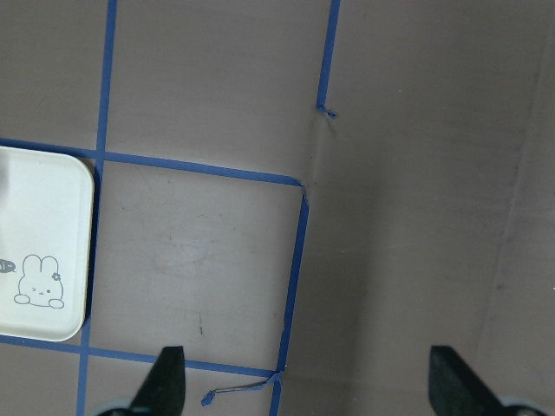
[INFO] measured distance the surface at [464, 120] to the surface at [61, 48] (cm): 45.6
[INFO] measured distance the surface at [9, 81] to the surface at [302, 45] (cm): 32.9
[INFO] measured distance the surface at [299, 43] to the surface at [347, 42] (cm): 5.2
[INFO] the surface at [9, 81] camera distance (cm): 44.7
[INFO] the surface at [195, 231] range from camera (cm): 47.1
[INFO] the surface at [464, 120] range from camera (cm): 45.4
[INFO] the surface at [347, 42] camera depth (cm): 44.2
